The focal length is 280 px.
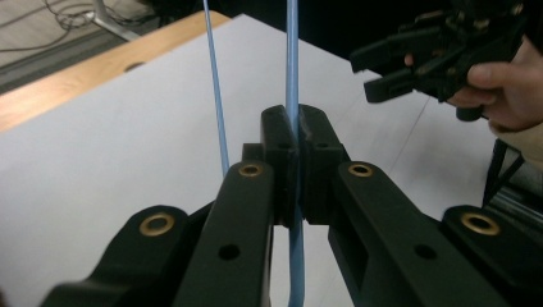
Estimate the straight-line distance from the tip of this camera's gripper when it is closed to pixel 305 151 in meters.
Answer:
0.02

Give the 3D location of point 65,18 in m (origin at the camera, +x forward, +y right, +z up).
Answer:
(1.684, -1.256, 0.827)

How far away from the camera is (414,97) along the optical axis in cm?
44.7

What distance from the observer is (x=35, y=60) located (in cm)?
140.1

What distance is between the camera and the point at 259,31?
0.54m

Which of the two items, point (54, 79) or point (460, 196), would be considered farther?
point (54, 79)

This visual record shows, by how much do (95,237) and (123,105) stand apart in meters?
0.18

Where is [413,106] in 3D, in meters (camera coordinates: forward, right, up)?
(0.432, 0.221, 0.073)

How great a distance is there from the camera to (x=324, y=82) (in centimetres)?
45.1

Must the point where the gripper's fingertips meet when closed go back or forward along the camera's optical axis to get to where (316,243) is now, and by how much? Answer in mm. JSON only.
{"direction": "forward", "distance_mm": 169}

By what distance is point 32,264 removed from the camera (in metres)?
0.24

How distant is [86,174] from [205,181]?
127 millimetres

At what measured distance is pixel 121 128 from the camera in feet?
1.13

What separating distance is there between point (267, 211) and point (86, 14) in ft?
7.22

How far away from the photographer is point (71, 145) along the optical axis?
0.32 m

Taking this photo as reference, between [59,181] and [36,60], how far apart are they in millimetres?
1562

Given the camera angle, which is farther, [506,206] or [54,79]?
[506,206]

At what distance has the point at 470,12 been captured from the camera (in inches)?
9.58

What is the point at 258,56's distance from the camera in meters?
0.48

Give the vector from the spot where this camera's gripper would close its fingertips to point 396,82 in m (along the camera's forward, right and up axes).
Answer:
(0.134, 0.104, 0.058)

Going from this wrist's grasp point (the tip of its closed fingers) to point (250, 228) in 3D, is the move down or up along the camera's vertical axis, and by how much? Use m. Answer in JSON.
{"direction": "down", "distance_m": 0.021}

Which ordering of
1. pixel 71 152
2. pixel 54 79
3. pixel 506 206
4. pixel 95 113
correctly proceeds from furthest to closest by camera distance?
pixel 506 206, pixel 54 79, pixel 95 113, pixel 71 152

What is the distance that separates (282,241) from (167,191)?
0.13 m

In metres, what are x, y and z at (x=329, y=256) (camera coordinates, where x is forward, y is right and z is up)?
(0.270, 0.057, -0.100)

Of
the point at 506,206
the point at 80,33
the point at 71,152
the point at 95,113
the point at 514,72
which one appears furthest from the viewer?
the point at 80,33

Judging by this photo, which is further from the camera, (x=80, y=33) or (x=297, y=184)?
(x=80, y=33)

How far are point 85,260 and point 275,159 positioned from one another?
9.64 inches
